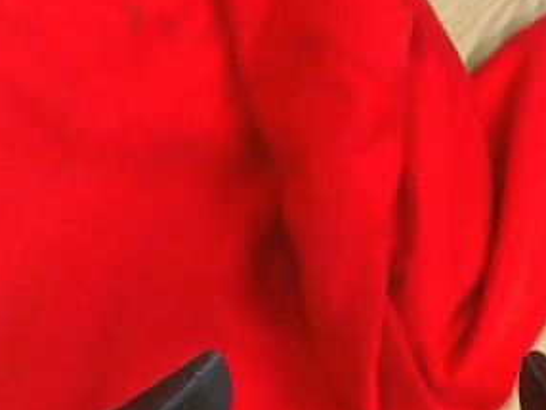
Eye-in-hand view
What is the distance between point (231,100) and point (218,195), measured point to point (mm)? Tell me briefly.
It's about 29 mm.
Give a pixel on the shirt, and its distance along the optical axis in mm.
(18,92), 216 mm
